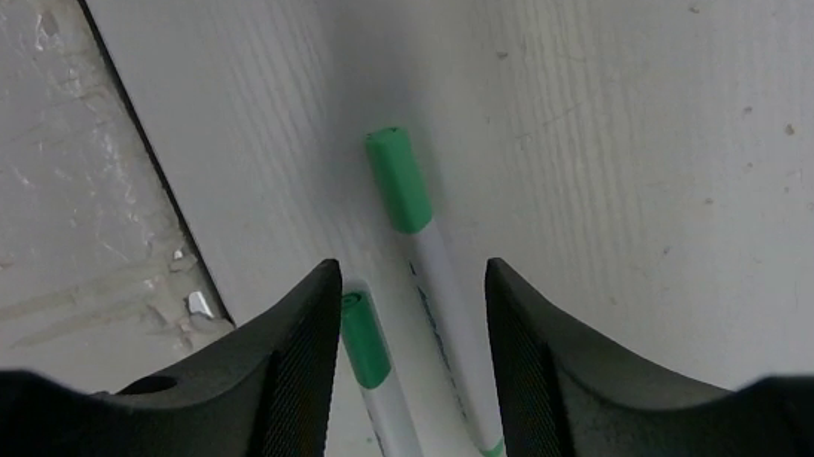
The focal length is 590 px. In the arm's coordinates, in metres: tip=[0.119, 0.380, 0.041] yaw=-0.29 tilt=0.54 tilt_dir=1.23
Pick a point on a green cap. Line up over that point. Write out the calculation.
Green cap: at (393, 160)
Where the gripper would land: (412, 214)
Offset right in the image ≈ -0.006 m
Offset up in the image ≈ 0.017 m
Image right, in the arm's axes = (cos(yaw), sin(yaw)) = (cos(-0.29), sin(-0.29)) = (0.958, -0.286)
Image up, in the arm's axes = (-sin(yaw), cos(yaw)) = (0.286, 0.958)
Move = offset right × image right + offset up × image up = -0.006 × (0.958, -0.286) + 0.017 × (0.286, 0.958) = (-0.001, 0.018) m
Target = tip + move = (0.119, 0.380) + (-0.001, 0.018) = (0.118, 0.398) m
Length of the move = √((-0.001)² + 0.018²) = 0.018 m
Lined up before moving (within 0.02 m)? 0.018 < 0.02, so yes
